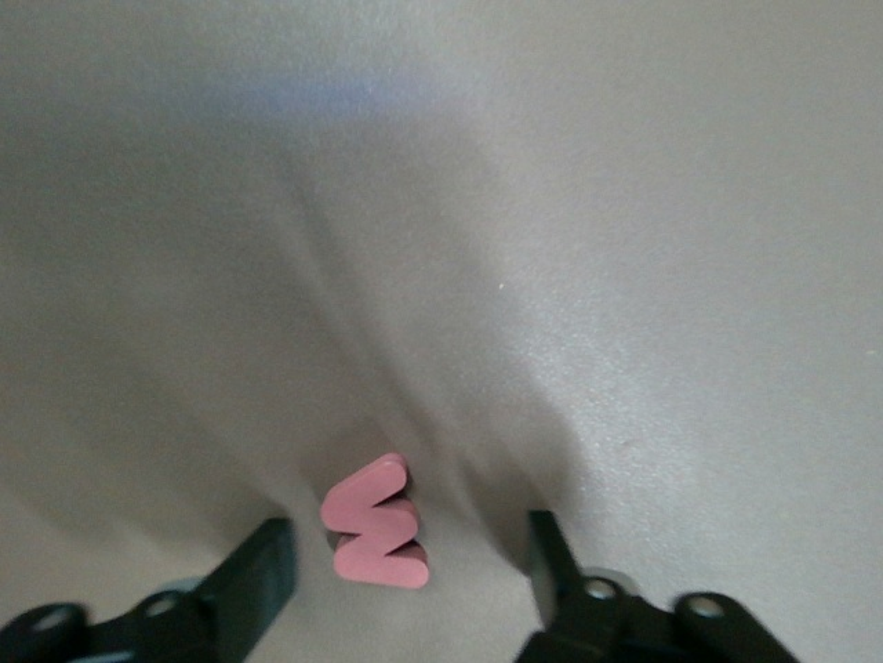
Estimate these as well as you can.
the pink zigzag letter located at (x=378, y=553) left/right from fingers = 7 mm left
